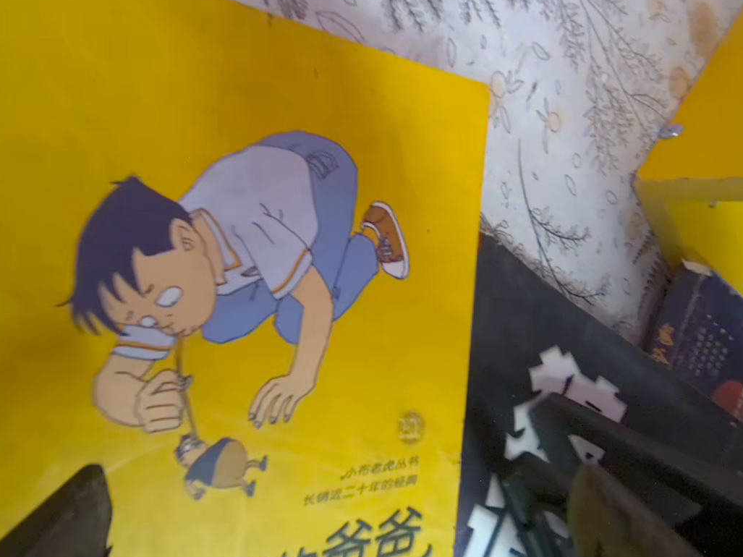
Operator: Gripper should avoid the cartoon boy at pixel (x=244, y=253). Up or down in the image?
Robot: down
Operator: Is the tool center point of the end effector to the left of the yellow book? True or false?
Robot: False.
Operator: Is the cartoon boy right or left of the gripper's fingertips from this viewpoint?
Robot: left
